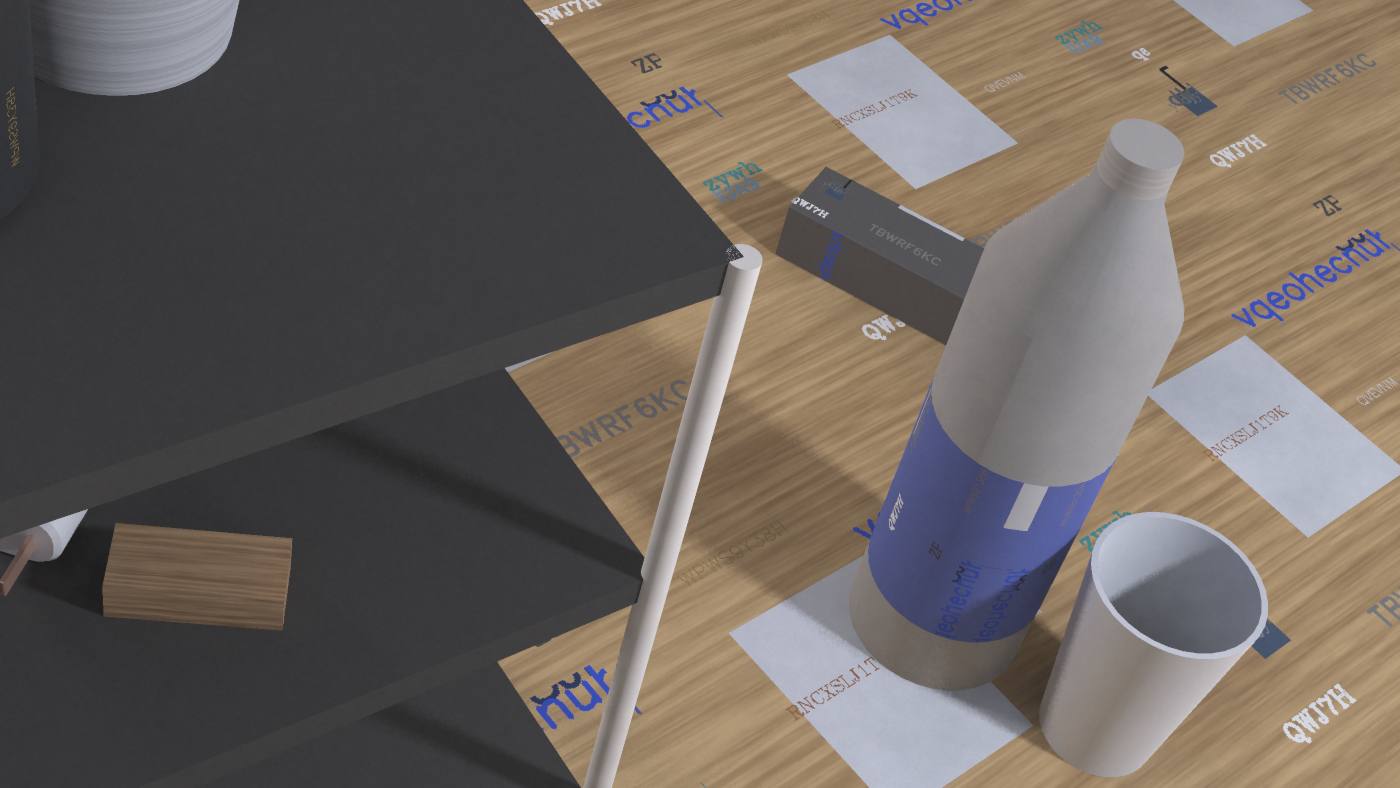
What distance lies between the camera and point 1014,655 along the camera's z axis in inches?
39.16

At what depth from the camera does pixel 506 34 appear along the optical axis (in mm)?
578

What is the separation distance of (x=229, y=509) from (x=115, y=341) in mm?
153

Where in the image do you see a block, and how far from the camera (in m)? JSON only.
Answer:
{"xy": [197, 577], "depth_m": 0.581}

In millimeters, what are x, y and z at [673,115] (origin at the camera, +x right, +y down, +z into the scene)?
(-16, -171, 1242)

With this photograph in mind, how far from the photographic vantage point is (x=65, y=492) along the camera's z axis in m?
0.446

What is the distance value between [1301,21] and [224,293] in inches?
44.31

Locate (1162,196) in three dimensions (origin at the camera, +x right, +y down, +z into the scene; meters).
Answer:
(0.181, -0.077, 0.794)

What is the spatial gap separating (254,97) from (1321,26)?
108.1 cm

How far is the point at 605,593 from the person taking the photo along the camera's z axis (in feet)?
2.042

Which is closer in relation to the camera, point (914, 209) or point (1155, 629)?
point (1155, 629)

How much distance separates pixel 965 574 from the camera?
919mm

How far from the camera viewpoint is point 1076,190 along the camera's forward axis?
2.658 feet

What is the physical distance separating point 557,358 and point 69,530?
51.2 centimetres

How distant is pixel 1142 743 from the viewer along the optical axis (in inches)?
36.94

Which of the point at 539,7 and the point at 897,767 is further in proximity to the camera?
the point at 539,7

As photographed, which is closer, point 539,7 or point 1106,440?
point 1106,440

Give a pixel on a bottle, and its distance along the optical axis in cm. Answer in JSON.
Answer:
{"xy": [1024, 418], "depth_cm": 84.5}

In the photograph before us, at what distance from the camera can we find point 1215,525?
1.091m
